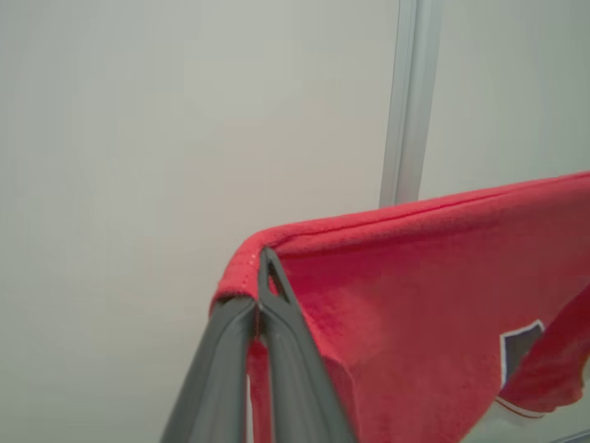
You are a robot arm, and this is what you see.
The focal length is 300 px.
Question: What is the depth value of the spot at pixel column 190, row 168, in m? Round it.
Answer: ~0.36 meters

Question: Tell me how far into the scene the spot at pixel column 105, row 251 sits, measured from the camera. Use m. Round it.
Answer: ~0.36 meters

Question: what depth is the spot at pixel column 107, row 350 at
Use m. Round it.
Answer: ~0.39 meters

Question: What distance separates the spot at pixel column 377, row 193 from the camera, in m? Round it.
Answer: ~0.43 meters

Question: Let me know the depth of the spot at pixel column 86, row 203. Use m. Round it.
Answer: ~0.33 meters

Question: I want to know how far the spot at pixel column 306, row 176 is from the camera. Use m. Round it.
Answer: ~0.40 meters

